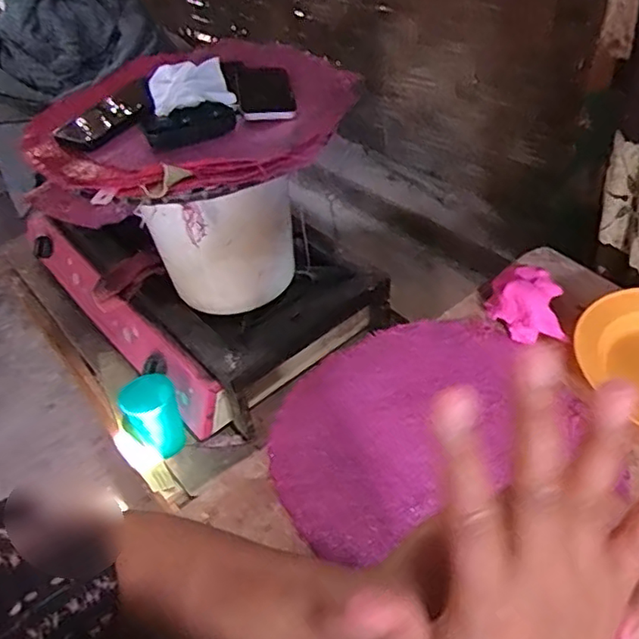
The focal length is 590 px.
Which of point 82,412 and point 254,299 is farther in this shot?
point 82,412

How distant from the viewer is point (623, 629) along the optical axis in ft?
0.747

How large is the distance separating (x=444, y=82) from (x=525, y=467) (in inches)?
38.54

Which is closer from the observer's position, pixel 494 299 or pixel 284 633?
pixel 284 633

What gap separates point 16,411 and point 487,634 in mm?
2109

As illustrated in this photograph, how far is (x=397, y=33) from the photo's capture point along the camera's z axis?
1055 mm

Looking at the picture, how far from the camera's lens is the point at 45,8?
39.71 inches

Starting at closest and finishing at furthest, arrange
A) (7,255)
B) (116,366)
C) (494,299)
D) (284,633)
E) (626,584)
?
(626,584) → (284,633) → (494,299) → (116,366) → (7,255)

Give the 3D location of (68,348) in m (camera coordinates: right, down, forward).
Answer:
(-0.483, 0.056, 1.133)

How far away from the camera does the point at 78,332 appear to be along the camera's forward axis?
1128 mm

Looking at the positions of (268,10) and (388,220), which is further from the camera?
(268,10)

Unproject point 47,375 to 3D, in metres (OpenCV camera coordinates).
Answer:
(-0.947, 0.196, 2.051)

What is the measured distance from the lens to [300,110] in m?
0.739

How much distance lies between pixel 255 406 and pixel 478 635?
2.473 feet

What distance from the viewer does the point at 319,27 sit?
4.055 feet

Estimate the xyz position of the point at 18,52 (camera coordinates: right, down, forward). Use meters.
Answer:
(-0.463, -0.411, 0.907)

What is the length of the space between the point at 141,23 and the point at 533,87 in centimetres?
65.8

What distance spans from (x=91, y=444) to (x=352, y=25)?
1.439 meters

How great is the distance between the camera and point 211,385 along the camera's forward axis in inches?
33.44

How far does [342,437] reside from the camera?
0.647m

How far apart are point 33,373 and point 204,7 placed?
1.341 m

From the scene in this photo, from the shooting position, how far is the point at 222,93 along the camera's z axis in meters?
0.770

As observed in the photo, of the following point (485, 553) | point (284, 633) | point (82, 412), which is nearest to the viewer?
point (485, 553)
